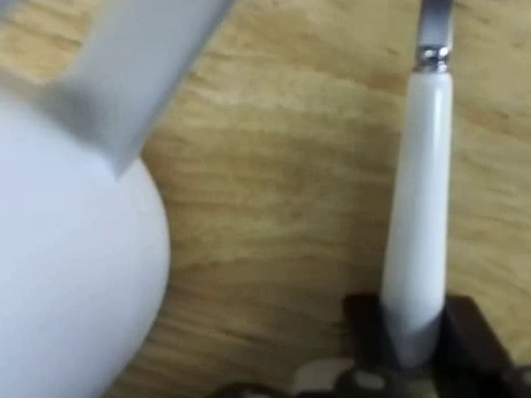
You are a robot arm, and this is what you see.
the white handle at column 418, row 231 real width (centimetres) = 1.1
